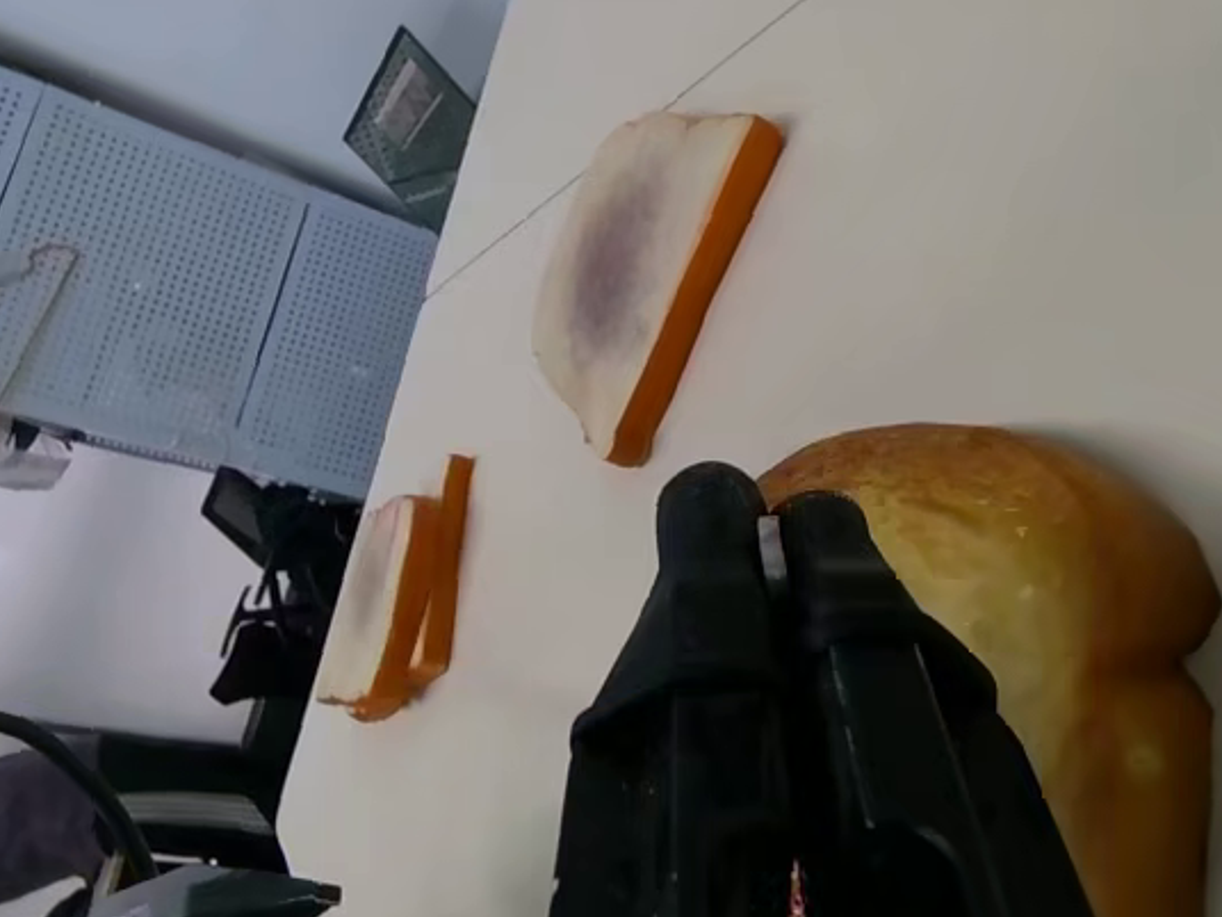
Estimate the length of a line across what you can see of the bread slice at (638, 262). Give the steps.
Actual span ≈ 10.3 cm
Opposite edges: (575, 408), (702, 118)
Span in pixels = √((702 - 575)² + (408 - 118)²) = 317 px
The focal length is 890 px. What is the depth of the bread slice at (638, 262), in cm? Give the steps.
Depth = focal length × actual span / span in pixels = 890 × 10.3 / 317 = 28.9 cm
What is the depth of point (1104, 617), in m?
0.111
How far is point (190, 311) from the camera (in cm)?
137.4
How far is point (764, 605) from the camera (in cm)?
7.7
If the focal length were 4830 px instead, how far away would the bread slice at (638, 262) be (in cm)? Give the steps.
Depth = focal length × actual span / span in pixels = 4830 × 10.3 / 317 = 156.9 cm
